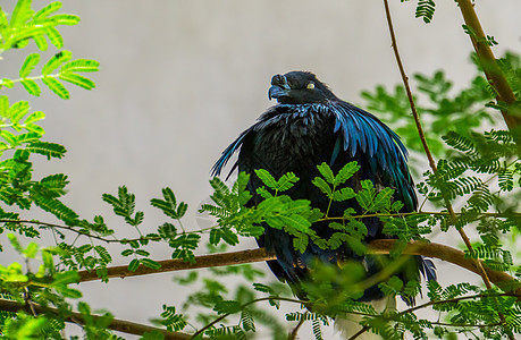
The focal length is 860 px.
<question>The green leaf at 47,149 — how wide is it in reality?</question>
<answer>13 millimeters</answer>
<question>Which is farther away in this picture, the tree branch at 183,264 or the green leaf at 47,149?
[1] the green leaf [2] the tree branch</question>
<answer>2</answer>
